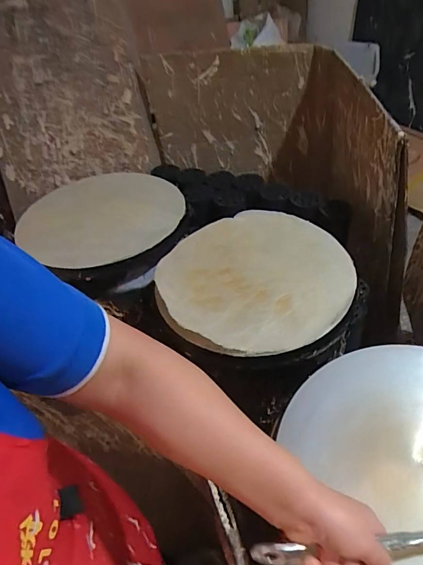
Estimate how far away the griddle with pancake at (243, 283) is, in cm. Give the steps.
Edge pixels: (154, 282), (357, 282)
Physical size ≈ 39.6 cm
Size in the image = 357 - 154 = 203 px
Focal length ≈ 390 px
Distance = focal length · physical size / size in the image = 390 · 39.6 / 203 = 76.1 cm
